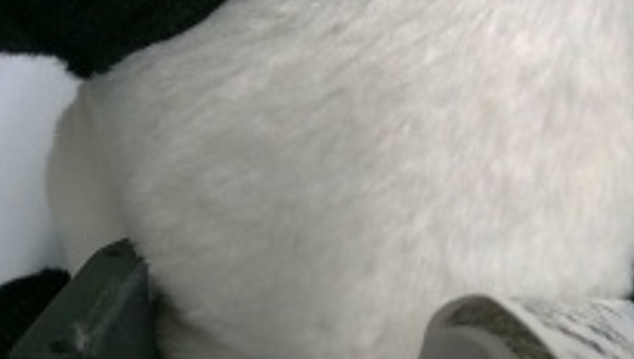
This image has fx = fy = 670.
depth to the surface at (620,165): 0.085 meters
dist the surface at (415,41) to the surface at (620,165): 0.031 meters
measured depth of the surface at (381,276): 0.082 meters
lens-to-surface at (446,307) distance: 0.079 meters
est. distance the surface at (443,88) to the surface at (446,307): 0.026 meters
